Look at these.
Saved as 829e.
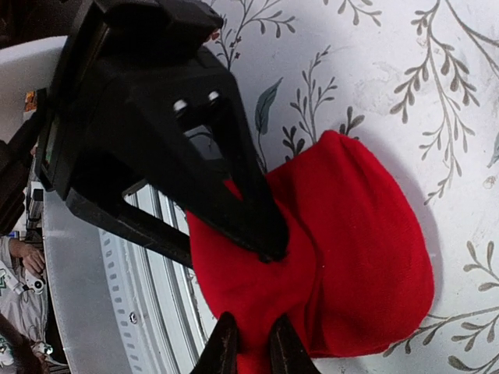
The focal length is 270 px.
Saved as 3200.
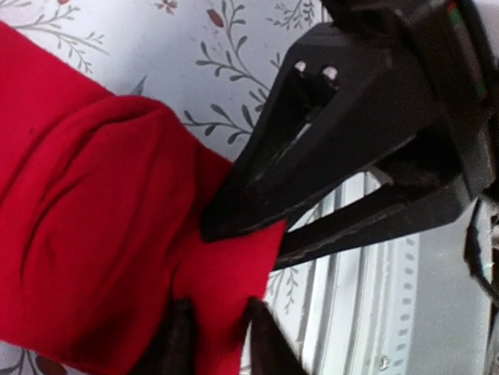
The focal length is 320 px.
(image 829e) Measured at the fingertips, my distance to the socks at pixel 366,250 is 2.0 in.
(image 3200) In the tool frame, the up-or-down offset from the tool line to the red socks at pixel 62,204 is 1.6 in up.
